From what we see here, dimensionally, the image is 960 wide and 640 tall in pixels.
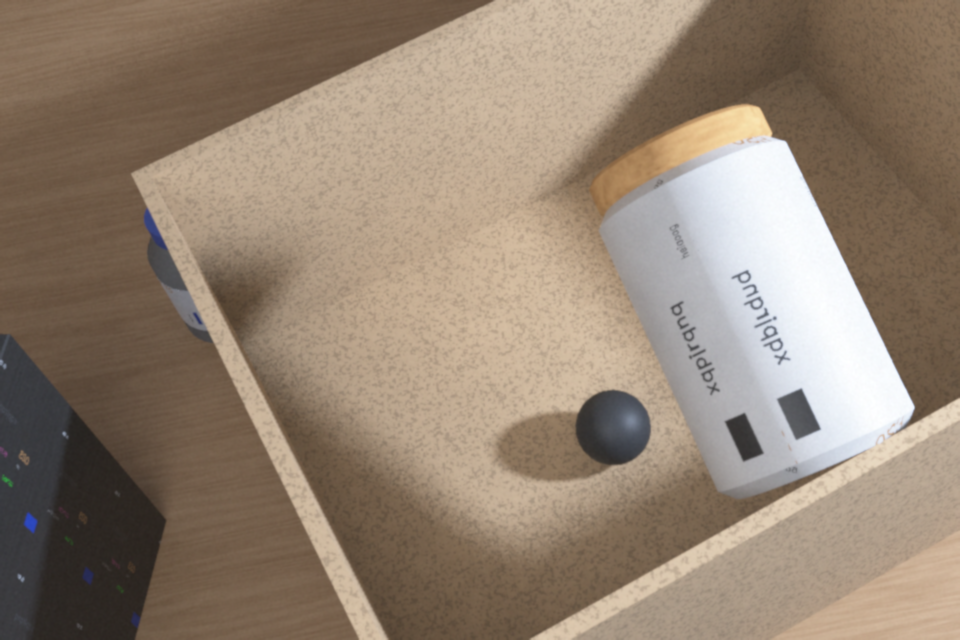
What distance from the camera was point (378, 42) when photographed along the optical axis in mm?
882

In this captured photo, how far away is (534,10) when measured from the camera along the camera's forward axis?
666mm

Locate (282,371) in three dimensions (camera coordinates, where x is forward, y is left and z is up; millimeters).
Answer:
(757, 114, -30)

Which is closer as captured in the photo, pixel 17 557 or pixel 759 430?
pixel 759 430

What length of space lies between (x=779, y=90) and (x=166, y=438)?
0.427 metres

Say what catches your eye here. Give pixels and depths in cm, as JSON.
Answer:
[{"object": "ball", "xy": [613, 427], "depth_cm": 67.3}]

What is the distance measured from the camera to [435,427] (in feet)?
2.386

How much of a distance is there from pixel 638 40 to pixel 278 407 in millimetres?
287

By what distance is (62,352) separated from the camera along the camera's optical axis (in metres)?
0.784

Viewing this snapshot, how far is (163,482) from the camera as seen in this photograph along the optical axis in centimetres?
73.2

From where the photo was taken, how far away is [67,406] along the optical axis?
598 mm

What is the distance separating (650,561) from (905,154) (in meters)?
0.282

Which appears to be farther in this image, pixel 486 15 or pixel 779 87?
pixel 779 87

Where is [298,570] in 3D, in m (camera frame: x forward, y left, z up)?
(0.697, 0.096, -0.133)

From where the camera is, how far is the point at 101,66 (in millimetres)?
900

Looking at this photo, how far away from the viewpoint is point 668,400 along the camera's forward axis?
0.719 metres

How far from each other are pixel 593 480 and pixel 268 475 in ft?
0.589

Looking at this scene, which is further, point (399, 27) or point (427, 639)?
point (399, 27)
